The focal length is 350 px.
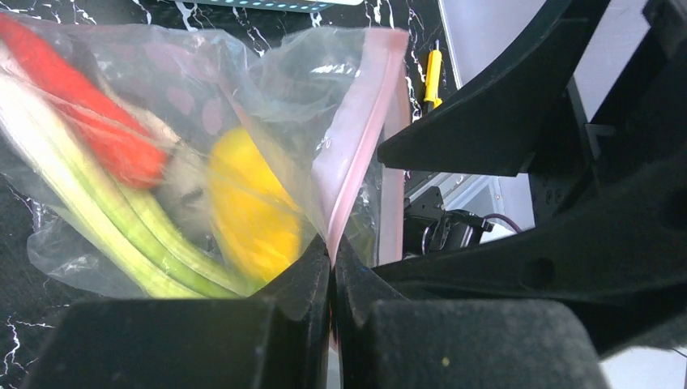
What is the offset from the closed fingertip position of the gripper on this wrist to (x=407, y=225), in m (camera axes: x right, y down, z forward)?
(0.108, 0.024, 0.381)

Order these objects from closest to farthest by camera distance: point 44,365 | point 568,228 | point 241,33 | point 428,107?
point 44,365, point 568,228, point 241,33, point 428,107

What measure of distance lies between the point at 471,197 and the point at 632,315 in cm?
62.5

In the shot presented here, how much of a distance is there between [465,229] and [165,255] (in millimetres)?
337

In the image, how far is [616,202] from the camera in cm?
7.6

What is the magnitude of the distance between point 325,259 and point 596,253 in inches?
2.77

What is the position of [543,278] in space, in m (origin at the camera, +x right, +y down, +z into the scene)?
(0.053, 0.021, 0.089)

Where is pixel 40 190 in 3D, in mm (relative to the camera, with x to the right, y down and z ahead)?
(-247, -6, 288)

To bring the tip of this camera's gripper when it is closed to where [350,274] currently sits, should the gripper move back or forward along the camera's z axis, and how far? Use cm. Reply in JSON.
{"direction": "back", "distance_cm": 5.4}

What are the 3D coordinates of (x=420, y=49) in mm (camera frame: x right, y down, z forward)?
(130, -234, 548)

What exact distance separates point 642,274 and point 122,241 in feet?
1.005

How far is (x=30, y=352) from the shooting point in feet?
0.973

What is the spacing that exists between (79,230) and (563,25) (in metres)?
0.361

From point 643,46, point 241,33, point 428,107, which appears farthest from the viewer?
point 428,107

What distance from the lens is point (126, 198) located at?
0.923ft

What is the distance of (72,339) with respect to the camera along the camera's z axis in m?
0.031

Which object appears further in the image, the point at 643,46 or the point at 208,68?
the point at 208,68

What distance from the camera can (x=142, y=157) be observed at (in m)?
0.291

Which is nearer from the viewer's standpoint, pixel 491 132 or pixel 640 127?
pixel 640 127

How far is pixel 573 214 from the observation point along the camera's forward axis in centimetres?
8.5

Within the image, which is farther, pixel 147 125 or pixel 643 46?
pixel 147 125

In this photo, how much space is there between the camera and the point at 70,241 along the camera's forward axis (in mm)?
302

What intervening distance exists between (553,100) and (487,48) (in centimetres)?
53.6

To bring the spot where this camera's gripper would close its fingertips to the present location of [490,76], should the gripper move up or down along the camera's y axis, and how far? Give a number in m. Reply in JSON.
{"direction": "up", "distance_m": 0.069}

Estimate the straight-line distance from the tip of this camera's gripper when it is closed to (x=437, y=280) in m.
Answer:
0.051

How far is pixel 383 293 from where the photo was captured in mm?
83

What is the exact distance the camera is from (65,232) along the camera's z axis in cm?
30.0
